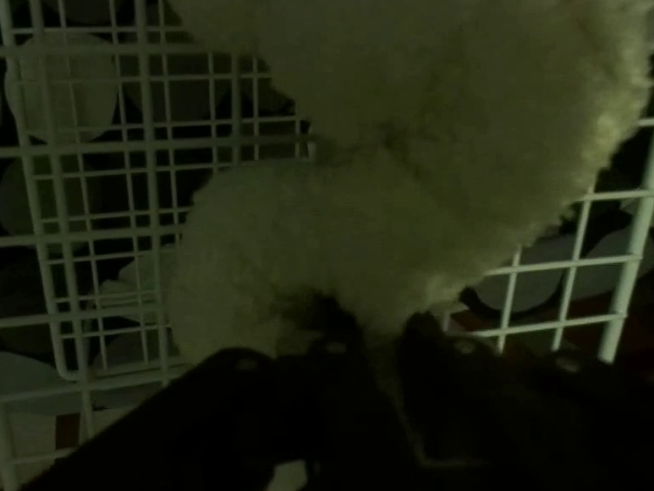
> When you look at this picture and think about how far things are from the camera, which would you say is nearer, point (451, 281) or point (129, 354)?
point (451, 281)
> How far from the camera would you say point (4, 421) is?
19.6cm
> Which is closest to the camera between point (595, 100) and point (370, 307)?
point (595, 100)
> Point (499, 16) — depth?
12.6cm
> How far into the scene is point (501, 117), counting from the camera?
13.2cm
